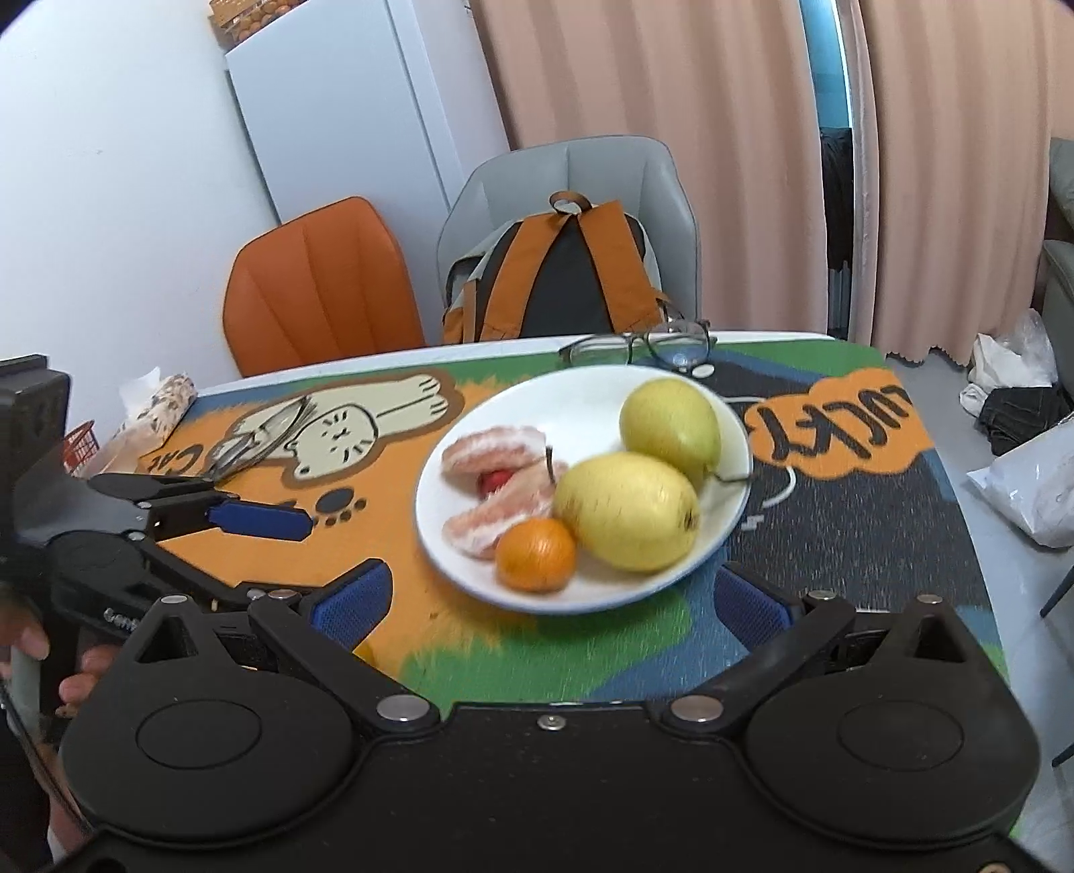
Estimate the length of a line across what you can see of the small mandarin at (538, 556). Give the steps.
Real span ≈ 4.3 cm
Edges: (493, 556), (576, 556)
Span in pixels = 576 - 493 = 83 px
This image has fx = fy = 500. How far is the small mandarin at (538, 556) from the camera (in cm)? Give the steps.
Distance = focal length · real span / span in pixels = 500 · 4.3 / 83 = 25.9 cm
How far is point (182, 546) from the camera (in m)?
0.380
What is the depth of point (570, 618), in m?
0.261
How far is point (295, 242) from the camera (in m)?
1.016
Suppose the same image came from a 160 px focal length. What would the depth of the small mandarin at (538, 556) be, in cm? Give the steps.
Distance = focal length · real span / span in pixels = 160 · 4.3 / 83 = 8.3 cm
